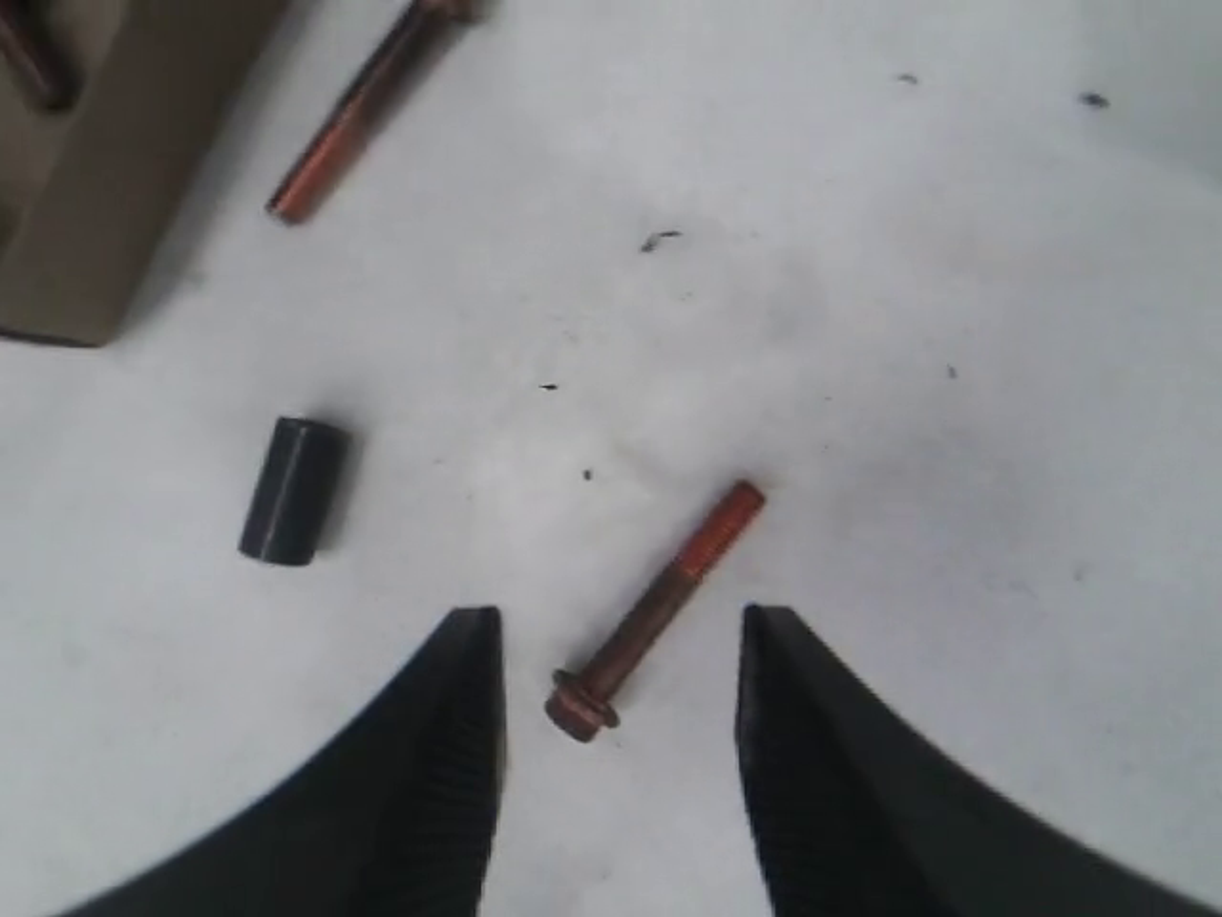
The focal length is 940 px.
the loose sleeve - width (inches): 0.7
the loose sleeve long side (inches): 1.4
